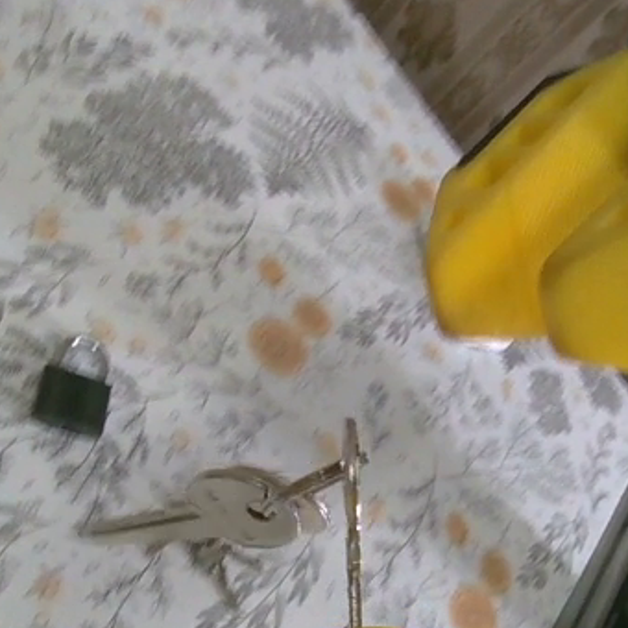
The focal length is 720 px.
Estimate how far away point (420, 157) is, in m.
0.634
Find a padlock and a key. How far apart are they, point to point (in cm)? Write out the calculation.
Padlock: at (72, 396), depth: about 32.5 cm
Key: at (233, 505), depth: about 34.2 cm
Offset across the image: about 8.7 cm
Depth offset = 34.2 - 32.5 = 1.7 cm
Distance = sqrt(offset across the image^2 + depth offset^2) = sqrt(8.7^2 + 1.7^2) = 8.9 cm
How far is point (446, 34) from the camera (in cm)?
69.8
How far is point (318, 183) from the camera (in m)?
0.528
